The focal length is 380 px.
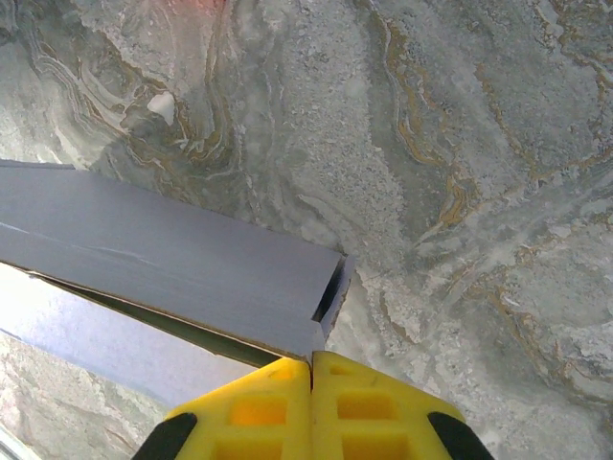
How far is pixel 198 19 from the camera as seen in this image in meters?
0.238

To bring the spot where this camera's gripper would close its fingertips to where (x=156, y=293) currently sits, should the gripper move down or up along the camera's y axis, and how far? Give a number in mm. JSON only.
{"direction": "up", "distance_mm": 18}

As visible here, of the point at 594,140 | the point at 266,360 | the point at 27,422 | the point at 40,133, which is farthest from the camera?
the point at 27,422

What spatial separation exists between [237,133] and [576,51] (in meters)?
0.201

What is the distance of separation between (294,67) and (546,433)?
27.7 centimetres

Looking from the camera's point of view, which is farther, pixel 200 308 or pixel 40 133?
pixel 40 133

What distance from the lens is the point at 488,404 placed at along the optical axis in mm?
235

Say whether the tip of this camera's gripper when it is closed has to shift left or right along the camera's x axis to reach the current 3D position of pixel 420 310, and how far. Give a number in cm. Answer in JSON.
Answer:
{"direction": "right", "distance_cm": 7.0}

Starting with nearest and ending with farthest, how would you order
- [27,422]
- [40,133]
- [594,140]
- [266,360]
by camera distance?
[266,360], [594,140], [40,133], [27,422]

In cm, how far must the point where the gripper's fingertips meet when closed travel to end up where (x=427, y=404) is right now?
3.5

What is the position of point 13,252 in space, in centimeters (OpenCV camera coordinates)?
(-8.6, 0.6, 10.9)

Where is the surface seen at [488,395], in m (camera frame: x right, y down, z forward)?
(0.114, 0.104, 0.235)

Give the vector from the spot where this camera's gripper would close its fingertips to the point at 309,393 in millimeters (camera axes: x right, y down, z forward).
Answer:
(-1, -4, -23)

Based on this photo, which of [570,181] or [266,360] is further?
[570,181]

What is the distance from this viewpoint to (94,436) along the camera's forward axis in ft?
0.952

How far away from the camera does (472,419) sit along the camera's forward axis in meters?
0.238

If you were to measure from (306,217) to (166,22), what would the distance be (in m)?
0.157

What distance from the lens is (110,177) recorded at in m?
0.261

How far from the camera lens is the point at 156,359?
107 mm

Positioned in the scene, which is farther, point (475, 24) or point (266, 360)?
point (475, 24)

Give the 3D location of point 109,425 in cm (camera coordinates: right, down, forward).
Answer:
(-15.3, 15.1, 28.6)

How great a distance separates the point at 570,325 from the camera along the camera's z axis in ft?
0.727

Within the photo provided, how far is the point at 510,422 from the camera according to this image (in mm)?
234

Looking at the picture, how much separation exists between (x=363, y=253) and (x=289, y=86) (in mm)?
114

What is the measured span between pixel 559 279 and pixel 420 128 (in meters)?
0.121

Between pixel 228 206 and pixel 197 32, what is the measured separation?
0.373 ft

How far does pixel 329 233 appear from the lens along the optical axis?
9.44 inches
